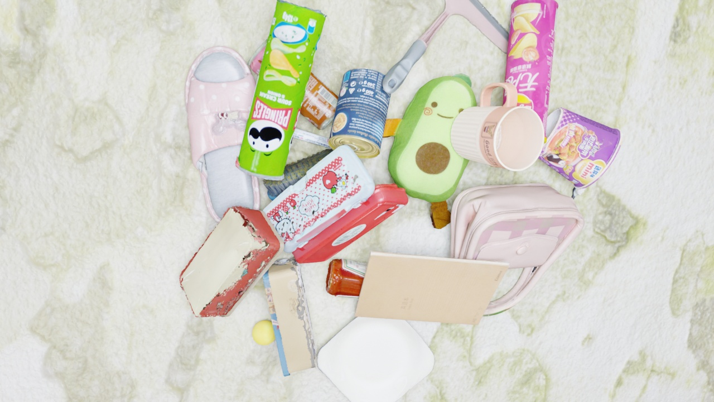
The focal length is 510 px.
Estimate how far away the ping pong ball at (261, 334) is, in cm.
83.7
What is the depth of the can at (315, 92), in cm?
76.6
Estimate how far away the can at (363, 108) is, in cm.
73.4
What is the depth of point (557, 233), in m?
0.87
